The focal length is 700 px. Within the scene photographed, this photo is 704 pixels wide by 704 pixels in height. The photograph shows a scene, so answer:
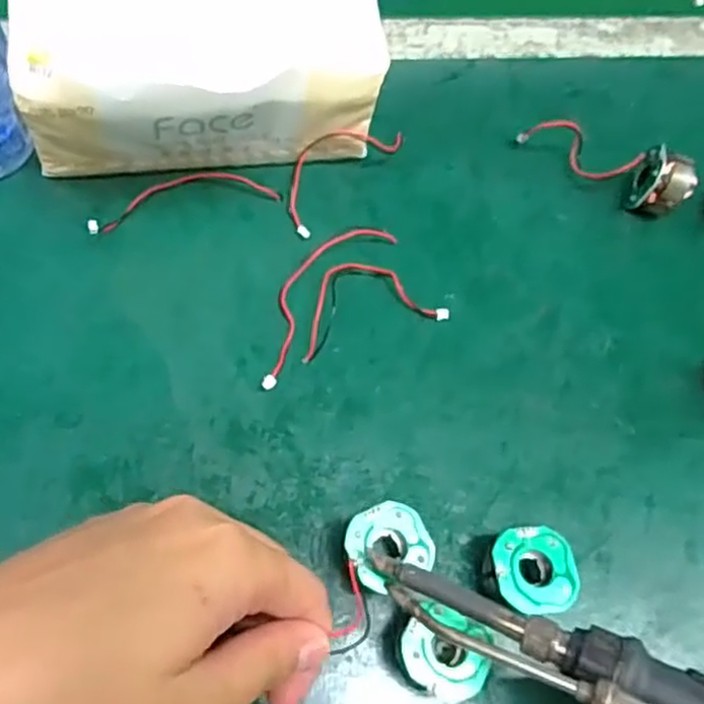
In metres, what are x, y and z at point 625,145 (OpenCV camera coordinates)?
(0.147, -0.112, 0.393)

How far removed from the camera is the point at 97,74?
270mm

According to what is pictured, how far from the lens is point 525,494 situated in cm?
29.9

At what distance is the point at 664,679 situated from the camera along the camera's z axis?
20.3cm

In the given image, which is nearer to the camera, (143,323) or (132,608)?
(132,608)

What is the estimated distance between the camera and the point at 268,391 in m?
0.30

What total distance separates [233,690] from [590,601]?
0.17 meters

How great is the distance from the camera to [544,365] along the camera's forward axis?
32.5 centimetres

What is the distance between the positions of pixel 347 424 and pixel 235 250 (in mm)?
99

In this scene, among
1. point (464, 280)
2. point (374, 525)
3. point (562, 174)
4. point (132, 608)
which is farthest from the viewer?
point (562, 174)

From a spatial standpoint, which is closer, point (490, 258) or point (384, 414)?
point (384, 414)

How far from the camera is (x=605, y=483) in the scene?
1.008 feet

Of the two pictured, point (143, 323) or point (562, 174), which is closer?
point (143, 323)

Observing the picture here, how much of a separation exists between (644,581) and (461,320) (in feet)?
0.42

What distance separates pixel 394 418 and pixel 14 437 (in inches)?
6.22

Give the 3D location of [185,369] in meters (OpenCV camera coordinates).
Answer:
(-0.072, 0.008, 0.297)

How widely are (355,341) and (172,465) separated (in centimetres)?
9.6

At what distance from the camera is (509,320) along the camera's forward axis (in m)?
0.33

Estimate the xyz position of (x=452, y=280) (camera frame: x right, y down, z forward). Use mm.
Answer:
(47, -34, 336)

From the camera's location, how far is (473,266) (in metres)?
0.34

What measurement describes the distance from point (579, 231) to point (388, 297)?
10.9cm

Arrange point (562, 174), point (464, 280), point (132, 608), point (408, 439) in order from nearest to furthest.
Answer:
point (132, 608) → point (408, 439) → point (464, 280) → point (562, 174)

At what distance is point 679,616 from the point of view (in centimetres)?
28.9
